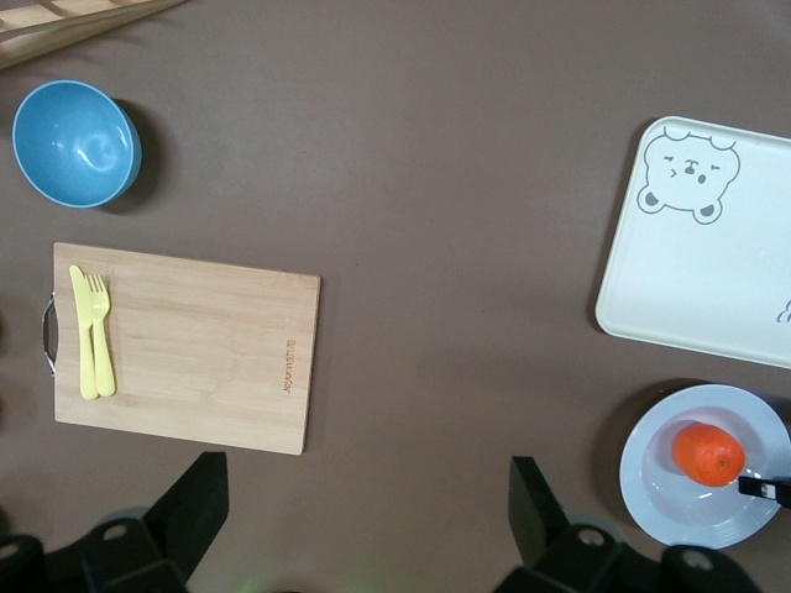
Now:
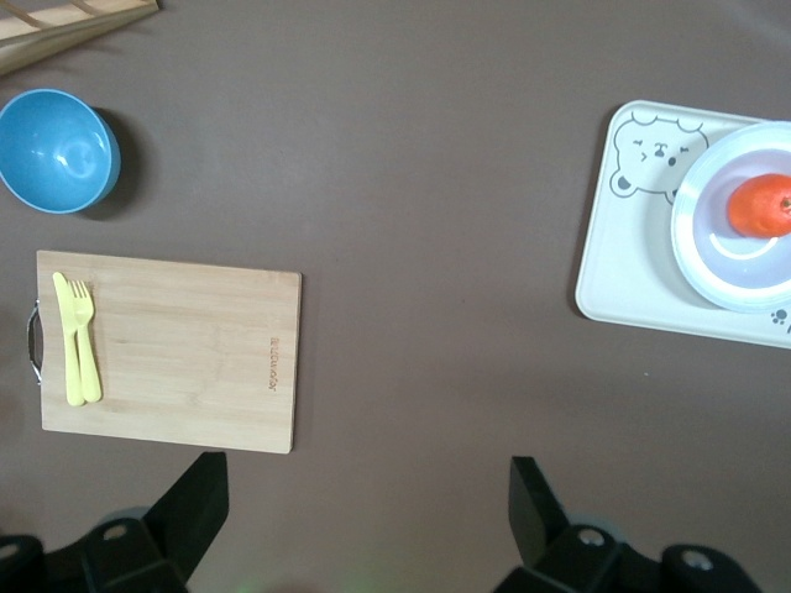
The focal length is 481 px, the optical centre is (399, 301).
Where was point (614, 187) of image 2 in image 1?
[642, 202]
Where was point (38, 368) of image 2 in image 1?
[53, 360]
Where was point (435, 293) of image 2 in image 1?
[454, 302]
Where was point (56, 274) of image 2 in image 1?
[73, 268]
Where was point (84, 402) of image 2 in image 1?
[98, 395]
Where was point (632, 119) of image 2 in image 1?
[664, 134]
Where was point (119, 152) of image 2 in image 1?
[140, 147]
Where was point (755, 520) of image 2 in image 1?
[761, 540]
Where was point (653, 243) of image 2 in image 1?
[677, 262]
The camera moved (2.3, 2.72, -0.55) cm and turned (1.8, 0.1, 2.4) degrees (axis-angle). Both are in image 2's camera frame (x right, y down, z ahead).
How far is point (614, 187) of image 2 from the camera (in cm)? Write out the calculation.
In image 1: (642, 202)
Lens distortion: small
Corrected for the turn = (642, 202) rotated by (-1.8, -0.1, -2.4) degrees = (635, 208)
Disparity in x = 635 - 614 = 21 px
Pixels from centre = 635 - 399 = 236 px
Depth = (focal length * move right - pixels from centre * move ahead) / disparity = (481 * 2.3 - 236 * (-0.55)) / 21 = (1106.3 - (-129.8)) / 21 = 1236.1 / 21 = 58.9 cm
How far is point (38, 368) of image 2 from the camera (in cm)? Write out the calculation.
In image 1: (53, 360)
Lens distortion: small
Corrected for the turn = (53, 360) rotated by (-1.8, -0.1, -2.4) degrees = (53, 390)
Disparity in y = 390 - 368 = 22 px
Pixels from centre = 390 - 301 = 89 px
Depth = (focal length * move down - pixels from centre * move ahead) / disparity = (481 * 2.72 - 89 * (-0.55)) / 22 = (1308.32 - (-48.95)) / 22 = 1357.27 / 22 = 61.7 cm
